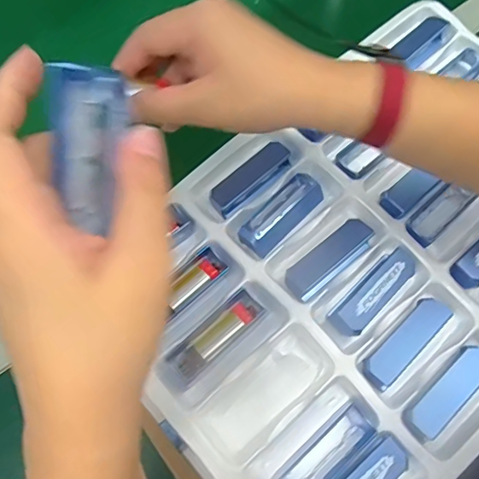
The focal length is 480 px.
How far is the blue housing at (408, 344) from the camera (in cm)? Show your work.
Edges: (442, 303), (370, 381)
Real size ≈ 8.0 cm
Apparent size = √((442 − 370)² + (381 − 303)²) = 106 px
Distance = focal length × real size ÷ apparent size = 480 × 8.0 ÷ 106 = 36.2 cm
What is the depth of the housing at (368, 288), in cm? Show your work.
Edges: (410, 254), (338, 332)
Real size ≈ 8.2 cm
Apparent size = √((410 − 338)² + (332 − 254)²) = 106 px
Distance = focal length × real size ÷ apparent size = 480 × 8.2 ÷ 106 = 37.1 cm
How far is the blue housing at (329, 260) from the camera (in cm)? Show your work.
Edges: (291, 293), (368, 226)
Real size ≈ 8.3 cm
Apparent size = √((368 − 291)² + (293 − 226)²) = 102 px
Distance = focal length × real size ÷ apparent size = 480 × 8.3 ÷ 102 = 39.1 cm
